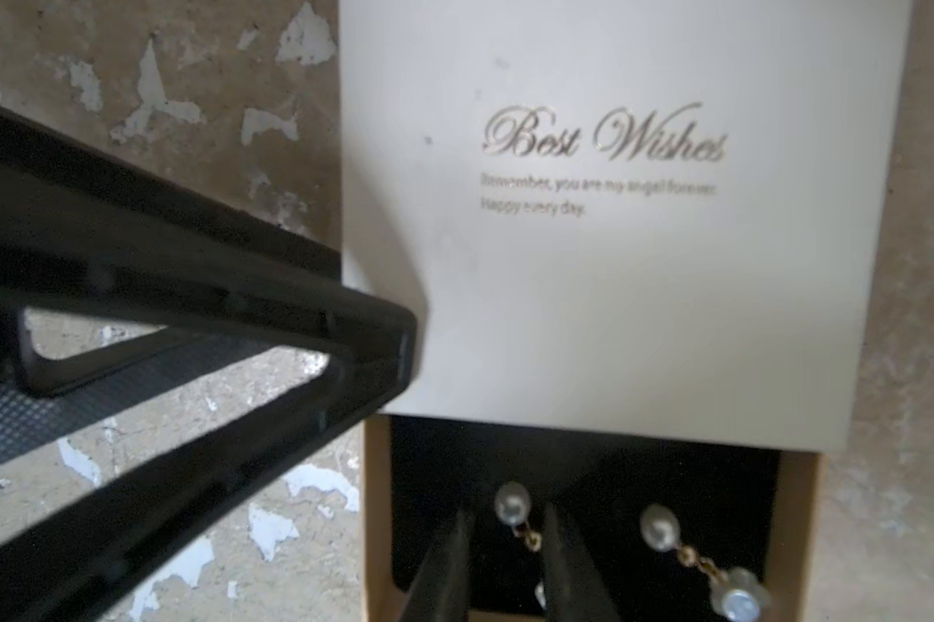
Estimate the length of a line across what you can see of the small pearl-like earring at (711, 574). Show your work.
Actual size ~ 3.0 cm
Endpoints: (640, 521), (760, 612)
Apparent size = sqrt((760 - 640)**2 + (612 - 521)**2) = 151 px
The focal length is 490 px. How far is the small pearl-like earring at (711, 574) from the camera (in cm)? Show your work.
Distance from the camera = focal length * actual size / apparent size = 490 * 3.0 / 151 = 9.7 cm
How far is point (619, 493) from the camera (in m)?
0.10
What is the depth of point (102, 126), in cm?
13.2
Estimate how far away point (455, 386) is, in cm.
9.1
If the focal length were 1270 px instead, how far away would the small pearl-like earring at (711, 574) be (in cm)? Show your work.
Distance from the camera = focal length * actual size / apparent size = 1270 * 3.0 / 151 = 25.2 cm
